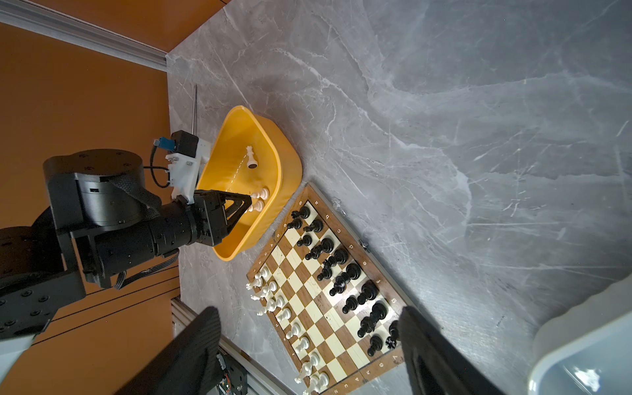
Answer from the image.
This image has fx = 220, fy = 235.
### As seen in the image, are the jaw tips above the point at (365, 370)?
Yes.

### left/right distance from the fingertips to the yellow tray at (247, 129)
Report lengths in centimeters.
Left 10.6 cm.

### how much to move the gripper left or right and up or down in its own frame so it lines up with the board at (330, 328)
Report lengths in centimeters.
Right 3.4 cm, down 22.9 cm.

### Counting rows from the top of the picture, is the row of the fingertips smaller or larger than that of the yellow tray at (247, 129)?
Larger.

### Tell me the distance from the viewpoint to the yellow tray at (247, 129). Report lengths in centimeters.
Approximately 39.7 cm.

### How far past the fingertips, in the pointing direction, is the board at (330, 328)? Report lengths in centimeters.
Approximately 14.6 cm.

